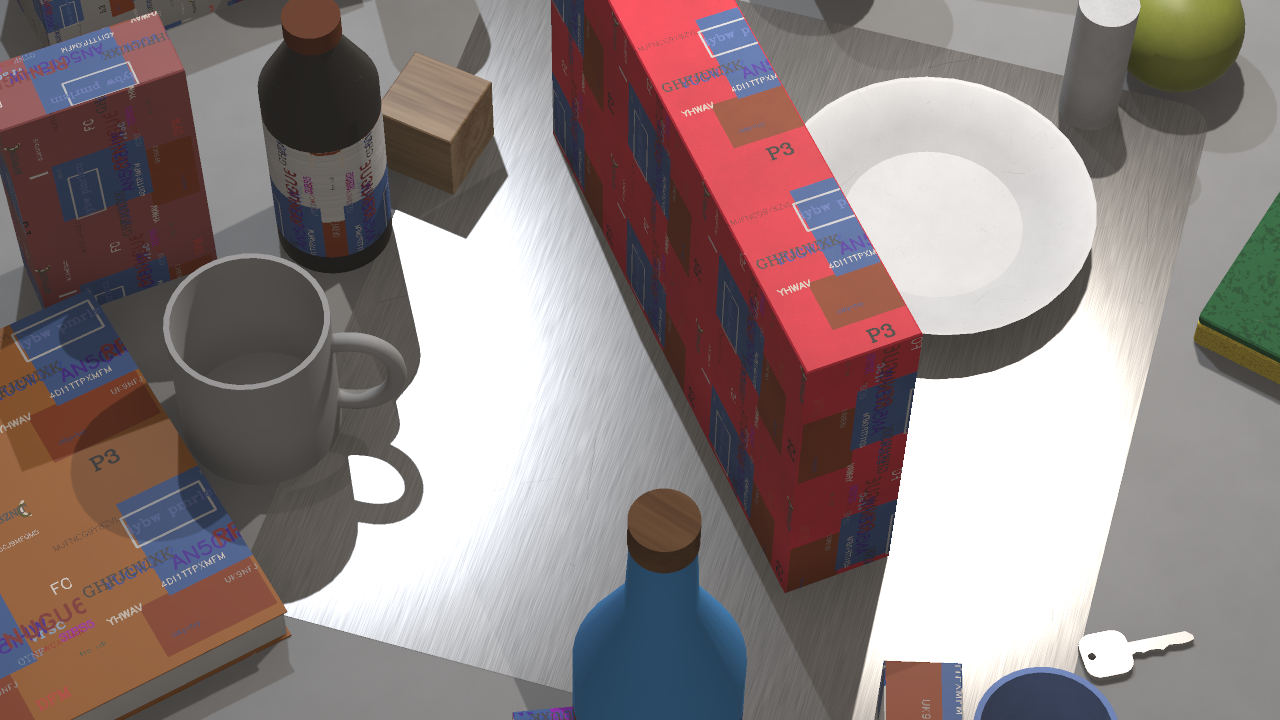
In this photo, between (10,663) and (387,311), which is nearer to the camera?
(10,663)

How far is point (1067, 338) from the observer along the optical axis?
1670 millimetres

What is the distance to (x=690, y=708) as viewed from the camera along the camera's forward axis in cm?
132.2

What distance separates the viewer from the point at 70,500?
157.7 centimetres

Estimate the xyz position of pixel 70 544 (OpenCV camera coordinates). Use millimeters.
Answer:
(-287, 93, 1562)

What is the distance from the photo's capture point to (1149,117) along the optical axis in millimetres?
1756

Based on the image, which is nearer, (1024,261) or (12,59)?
(12,59)

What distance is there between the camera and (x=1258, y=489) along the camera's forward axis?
1618 millimetres

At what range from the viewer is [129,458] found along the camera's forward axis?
1.591 metres

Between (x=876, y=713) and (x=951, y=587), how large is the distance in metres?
0.119

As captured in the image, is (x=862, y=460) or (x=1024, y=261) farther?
(x=1024, y=261)

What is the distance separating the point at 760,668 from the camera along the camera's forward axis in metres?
1.555

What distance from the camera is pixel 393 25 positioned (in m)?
1.788

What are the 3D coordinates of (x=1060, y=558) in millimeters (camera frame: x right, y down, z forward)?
(216, 102, 1593)

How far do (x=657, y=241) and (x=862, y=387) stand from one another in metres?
0.194

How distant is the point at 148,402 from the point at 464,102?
0.243m

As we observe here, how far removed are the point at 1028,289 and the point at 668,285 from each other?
205mm
